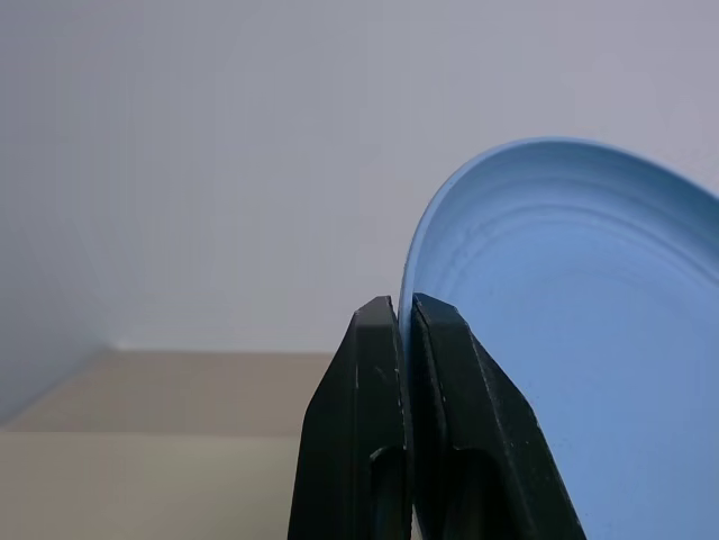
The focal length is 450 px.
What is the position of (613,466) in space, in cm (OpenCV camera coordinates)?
(6.8, 5.1, 11.7)

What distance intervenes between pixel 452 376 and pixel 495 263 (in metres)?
0.080

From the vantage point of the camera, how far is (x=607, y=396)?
0.432ft

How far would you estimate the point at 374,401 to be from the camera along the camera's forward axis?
0.064 meters

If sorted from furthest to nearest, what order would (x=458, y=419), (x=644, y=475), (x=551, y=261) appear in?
(x=551, y=261), (x=644, y=475), (x=458, y=419)

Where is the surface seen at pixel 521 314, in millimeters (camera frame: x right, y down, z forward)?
(51, 13, 138)

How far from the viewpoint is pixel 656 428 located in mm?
130

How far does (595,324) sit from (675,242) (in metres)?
0.059

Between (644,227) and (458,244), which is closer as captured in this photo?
(458,244)

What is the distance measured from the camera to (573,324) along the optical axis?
0.470 feet

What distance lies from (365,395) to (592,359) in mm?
104

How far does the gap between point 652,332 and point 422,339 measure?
0.399 feet

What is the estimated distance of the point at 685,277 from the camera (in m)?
0.171

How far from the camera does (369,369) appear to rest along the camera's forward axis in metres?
0.070

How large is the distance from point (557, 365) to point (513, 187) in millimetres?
59

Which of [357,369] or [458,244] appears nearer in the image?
[357,369]

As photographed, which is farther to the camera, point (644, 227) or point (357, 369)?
point (644, 227)

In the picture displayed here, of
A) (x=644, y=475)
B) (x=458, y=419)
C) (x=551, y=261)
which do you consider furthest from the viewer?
(x=551, y=261)

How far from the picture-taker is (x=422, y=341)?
0.077 metres

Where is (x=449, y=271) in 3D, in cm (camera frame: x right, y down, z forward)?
(2.6, 0.0, 12.9)

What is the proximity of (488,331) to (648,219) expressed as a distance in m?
0.092

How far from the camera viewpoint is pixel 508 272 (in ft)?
0.465

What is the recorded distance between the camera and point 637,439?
12.5 centimetres
